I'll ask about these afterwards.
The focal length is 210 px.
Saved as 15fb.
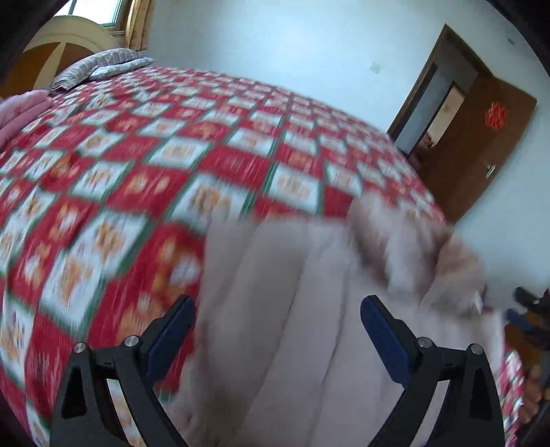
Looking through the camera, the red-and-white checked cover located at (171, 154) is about 28.3 cm away.
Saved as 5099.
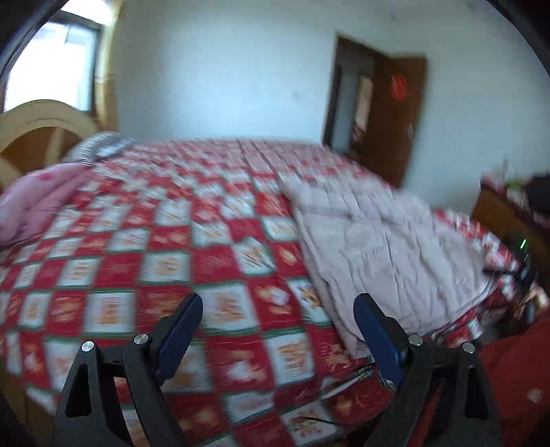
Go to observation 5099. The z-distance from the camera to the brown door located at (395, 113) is 200.5 cm.
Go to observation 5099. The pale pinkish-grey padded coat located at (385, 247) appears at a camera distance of 42.7 cm.
